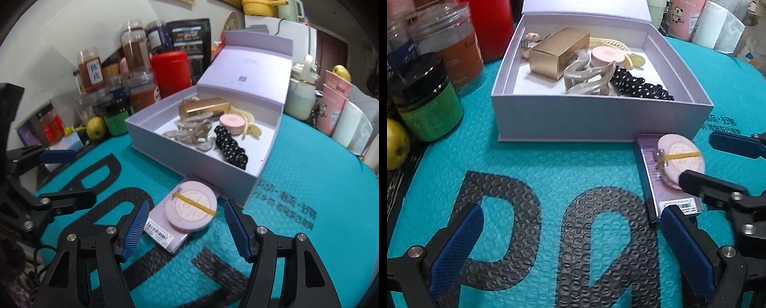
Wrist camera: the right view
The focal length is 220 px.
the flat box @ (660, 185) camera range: 0.181 m
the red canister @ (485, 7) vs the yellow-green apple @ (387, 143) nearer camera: The yellow-green apple
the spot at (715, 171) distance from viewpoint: 0.215 m
